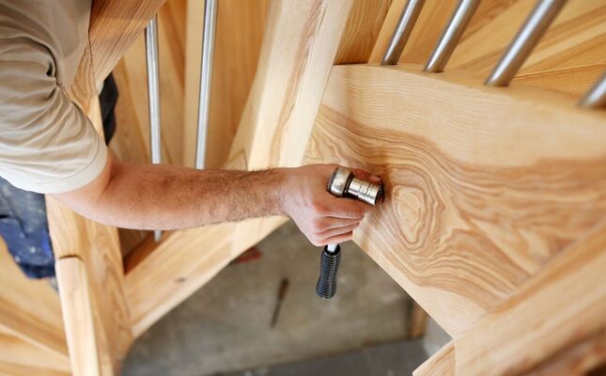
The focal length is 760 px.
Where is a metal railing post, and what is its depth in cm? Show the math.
Location: (153, 95)
Endpoints: (151, 20), (157, 240)
Apparent size = sqrt((157 - 151)^2 + (240 - 20)^2) = 220 px
Real size ≈ 36.0 cm
Depth = focal length * real size / apparent size = 760 * 36.0 / 220 = 124.4 cm
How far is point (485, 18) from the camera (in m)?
1.12
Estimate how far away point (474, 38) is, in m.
1.13
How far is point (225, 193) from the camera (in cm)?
109.2
